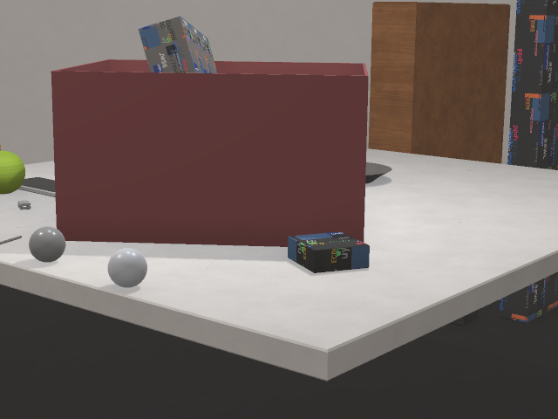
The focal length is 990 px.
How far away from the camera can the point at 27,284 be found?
116.1cm

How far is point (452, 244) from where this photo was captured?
1.298 m

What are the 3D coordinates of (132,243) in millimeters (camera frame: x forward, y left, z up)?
(1288, 190, -44)

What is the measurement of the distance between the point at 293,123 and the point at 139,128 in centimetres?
19.7

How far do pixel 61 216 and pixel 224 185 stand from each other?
21.9 cm

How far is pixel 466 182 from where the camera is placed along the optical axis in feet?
5.803

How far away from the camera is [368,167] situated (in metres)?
1.831

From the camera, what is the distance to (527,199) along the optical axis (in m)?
1.619

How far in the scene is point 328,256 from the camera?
1152 mm

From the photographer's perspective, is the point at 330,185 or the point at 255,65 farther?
the point at 255,65

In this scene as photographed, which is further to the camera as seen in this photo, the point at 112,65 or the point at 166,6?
the point at 166,6

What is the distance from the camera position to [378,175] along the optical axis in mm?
1724

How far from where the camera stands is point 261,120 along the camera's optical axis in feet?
4.089

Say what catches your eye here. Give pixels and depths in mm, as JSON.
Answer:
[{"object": "box", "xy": [328, 251], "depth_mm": 1151}]

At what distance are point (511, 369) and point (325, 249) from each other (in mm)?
1543

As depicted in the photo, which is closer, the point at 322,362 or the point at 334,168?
the point at 322,362

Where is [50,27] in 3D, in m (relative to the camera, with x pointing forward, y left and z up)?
(4.234, 0.978, 0.777)

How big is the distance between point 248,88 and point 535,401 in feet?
4.624
